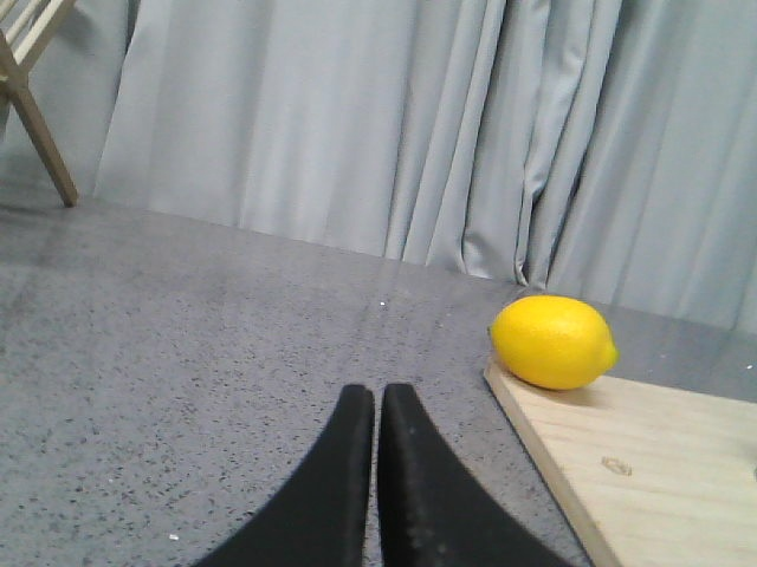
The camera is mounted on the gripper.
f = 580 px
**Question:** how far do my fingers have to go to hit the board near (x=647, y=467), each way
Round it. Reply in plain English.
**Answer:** Estimate: 0.16 meters to the right, 0.17 meters down and 0.19 meters forward.

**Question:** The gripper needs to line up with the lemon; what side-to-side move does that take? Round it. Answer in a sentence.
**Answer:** My estimate is 0.12 meters to the right.

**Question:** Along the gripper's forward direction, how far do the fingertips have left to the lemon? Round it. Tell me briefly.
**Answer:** 0.26 meters more.

